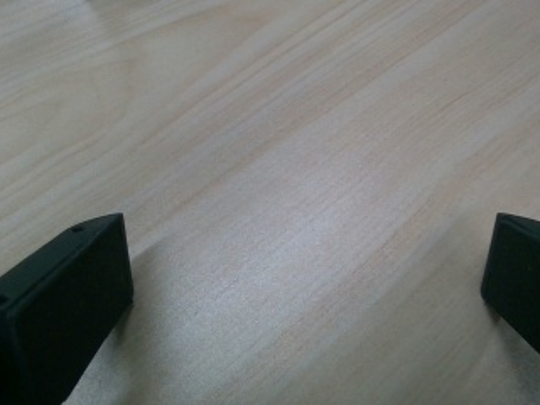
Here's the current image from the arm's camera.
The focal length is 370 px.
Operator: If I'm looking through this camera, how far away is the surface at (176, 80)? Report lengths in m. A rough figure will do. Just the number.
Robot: 0.15
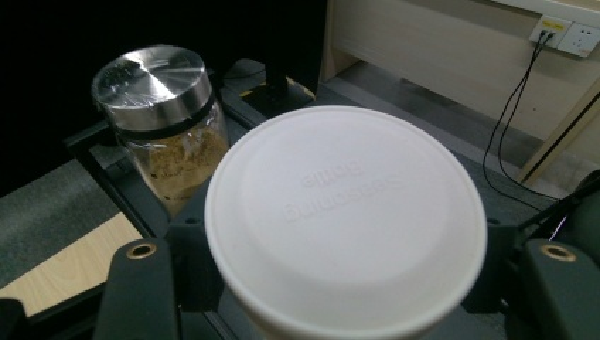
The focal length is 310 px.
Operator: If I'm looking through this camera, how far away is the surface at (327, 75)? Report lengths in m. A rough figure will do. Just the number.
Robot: 2.01
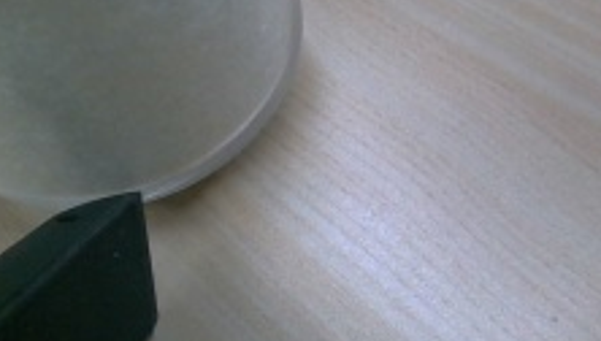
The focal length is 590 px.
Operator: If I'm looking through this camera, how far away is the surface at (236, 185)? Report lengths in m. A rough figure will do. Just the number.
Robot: 0.13
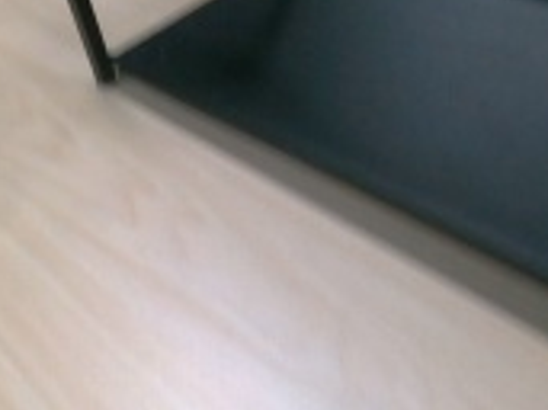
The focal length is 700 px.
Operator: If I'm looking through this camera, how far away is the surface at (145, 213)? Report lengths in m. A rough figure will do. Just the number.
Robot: 0.32
